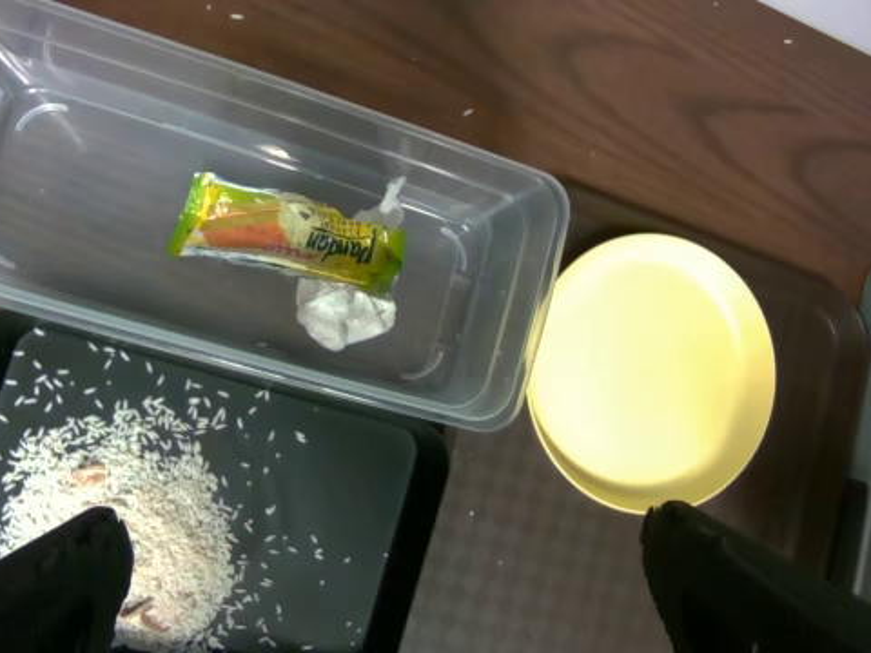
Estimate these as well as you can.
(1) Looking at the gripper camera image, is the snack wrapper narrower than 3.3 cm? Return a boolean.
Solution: false
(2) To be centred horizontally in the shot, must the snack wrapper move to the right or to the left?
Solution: right
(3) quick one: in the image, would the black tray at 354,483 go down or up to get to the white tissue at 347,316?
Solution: up
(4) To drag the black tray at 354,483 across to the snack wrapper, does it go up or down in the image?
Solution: up
